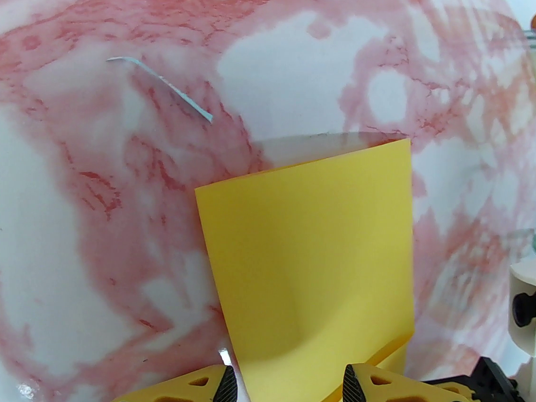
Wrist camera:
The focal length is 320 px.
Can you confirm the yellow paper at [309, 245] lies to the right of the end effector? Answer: yes
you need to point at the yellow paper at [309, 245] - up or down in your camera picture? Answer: up
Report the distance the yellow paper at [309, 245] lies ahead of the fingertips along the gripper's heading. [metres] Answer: 0.026
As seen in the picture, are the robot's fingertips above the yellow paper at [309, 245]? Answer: no
